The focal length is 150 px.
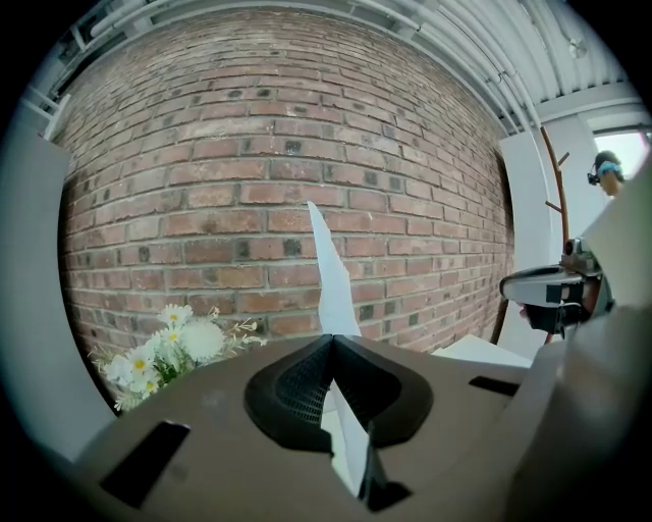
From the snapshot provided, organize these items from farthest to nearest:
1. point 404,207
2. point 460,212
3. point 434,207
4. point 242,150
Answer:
point 460,212, point 434,207, point 404,207, point 242,150

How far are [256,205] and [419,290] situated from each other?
0.499 meters

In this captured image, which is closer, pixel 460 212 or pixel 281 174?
pixel 281 174

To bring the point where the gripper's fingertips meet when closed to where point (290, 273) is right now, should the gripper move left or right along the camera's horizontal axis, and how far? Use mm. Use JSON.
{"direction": "left", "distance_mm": 86}

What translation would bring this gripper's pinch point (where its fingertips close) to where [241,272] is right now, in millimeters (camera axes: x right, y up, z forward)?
(-185, 28, 185)

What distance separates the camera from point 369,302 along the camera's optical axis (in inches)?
15.17

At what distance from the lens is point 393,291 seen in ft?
1.328

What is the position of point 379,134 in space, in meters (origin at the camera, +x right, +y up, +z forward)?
(0.149, 0.362, 0.355)

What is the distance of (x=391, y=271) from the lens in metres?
0.397

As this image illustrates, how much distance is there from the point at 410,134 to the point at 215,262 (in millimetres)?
664

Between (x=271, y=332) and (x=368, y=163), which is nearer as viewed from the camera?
(x=271, y=332)

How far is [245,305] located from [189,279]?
0.438 ft

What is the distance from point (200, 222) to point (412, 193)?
0.542m

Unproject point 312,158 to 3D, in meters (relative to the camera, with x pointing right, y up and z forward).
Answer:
(-0.034, 0.233, 0.314)

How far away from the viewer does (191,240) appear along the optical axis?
25.8 cm

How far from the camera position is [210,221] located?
0.267m

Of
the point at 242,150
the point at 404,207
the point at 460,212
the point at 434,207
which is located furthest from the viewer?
the point at 460,212

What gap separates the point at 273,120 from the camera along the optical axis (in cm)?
27.7

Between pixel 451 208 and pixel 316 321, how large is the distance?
23.61 inches

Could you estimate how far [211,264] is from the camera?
0.903 feet

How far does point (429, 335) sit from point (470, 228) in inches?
18.44

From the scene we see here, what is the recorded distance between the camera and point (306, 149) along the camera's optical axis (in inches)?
12.10

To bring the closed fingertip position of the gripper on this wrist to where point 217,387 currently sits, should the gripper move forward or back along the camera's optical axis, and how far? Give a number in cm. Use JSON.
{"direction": "back", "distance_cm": 7.1}

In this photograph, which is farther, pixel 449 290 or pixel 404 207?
pixel 449 290

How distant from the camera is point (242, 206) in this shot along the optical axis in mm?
284

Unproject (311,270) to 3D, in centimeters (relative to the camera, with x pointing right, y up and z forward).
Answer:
(-3.5, -2.2, 33.6)

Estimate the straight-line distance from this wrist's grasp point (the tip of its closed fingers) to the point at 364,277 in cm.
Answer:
27.7
